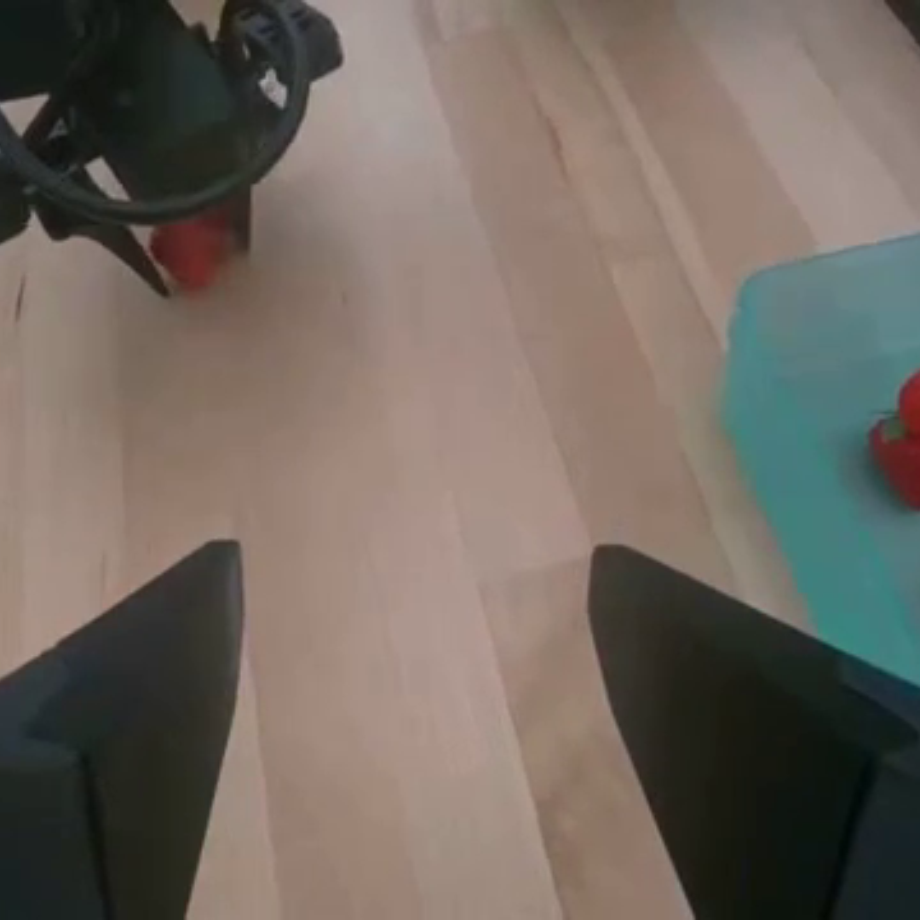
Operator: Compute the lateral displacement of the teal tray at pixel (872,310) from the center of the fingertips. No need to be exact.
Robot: Right: 8 inches
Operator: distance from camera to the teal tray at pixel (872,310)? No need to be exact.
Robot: 13 inches
